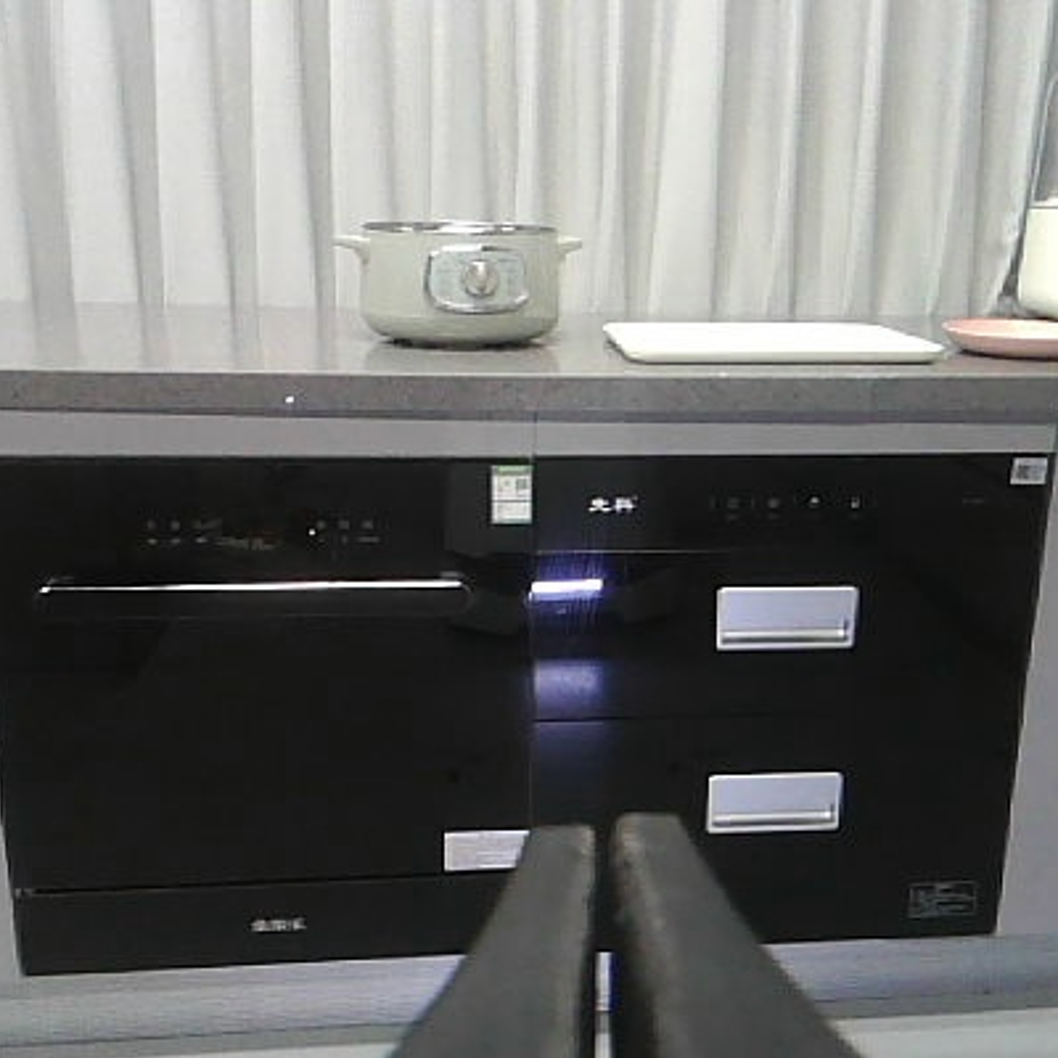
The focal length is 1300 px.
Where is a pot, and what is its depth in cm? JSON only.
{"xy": [456, 284], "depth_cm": 148.2}
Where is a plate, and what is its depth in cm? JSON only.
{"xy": [1003, 337], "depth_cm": 153.4}
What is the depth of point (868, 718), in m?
1.545
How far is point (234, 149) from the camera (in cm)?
188.8
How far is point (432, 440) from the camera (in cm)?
138.2
